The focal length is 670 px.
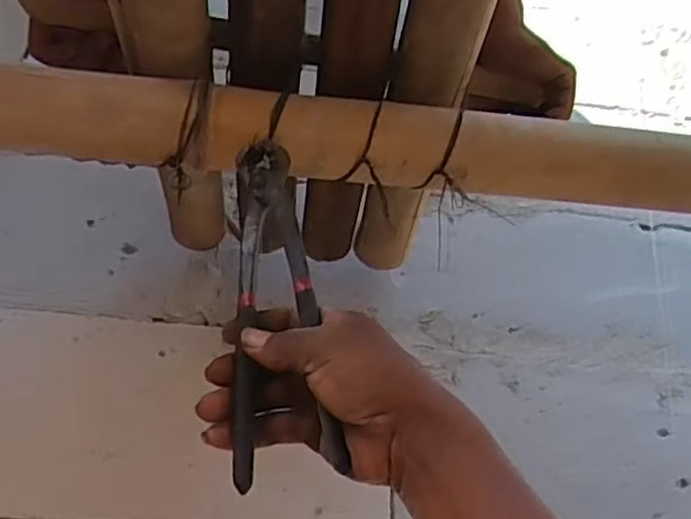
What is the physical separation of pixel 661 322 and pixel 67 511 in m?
0.642

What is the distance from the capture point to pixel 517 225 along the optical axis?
31.41 inches

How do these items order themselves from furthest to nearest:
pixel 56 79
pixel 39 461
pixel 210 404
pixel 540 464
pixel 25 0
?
pixel 540 464 > pixel 39 461 > pixel 25 0 > pixel 56 79 > pixel 210 404

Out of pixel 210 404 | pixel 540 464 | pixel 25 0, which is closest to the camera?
pixel 210 404

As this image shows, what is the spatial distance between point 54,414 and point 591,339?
56.9 centimetres

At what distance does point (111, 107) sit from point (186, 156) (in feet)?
0.193

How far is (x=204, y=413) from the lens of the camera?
373 millimetres

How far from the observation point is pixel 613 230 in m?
0.825

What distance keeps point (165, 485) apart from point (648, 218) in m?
0.650

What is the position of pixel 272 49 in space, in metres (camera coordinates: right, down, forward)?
(-0.052, -0.151, 0.491)

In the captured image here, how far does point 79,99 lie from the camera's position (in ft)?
1.534

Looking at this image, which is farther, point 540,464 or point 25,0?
point 540,464

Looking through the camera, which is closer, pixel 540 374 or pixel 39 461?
pixel 39 461

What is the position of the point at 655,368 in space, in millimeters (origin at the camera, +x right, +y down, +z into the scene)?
(341, 120, 725)

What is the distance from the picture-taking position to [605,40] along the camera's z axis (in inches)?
42.68

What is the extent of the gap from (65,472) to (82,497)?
30 millimetres

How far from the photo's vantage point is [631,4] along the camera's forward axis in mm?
1150

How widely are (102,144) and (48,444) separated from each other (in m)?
0.299

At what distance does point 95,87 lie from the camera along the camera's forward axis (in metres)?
0.466

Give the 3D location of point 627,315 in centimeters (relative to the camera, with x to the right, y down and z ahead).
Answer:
(32.0, 6.4, 75.2)

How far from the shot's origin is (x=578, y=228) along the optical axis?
81.3 centimetres

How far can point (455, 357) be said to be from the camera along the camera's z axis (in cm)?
69.0

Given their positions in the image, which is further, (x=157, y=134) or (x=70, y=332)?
(x=70, y=332)
